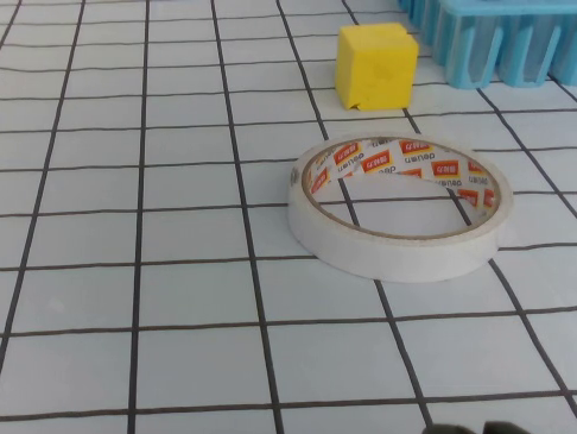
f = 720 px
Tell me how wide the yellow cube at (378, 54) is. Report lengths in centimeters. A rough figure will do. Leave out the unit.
5

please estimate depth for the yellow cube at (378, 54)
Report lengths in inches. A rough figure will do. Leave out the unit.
16

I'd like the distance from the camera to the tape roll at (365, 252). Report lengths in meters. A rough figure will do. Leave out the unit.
0.30

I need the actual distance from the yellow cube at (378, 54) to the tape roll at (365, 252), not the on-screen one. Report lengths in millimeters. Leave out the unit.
157

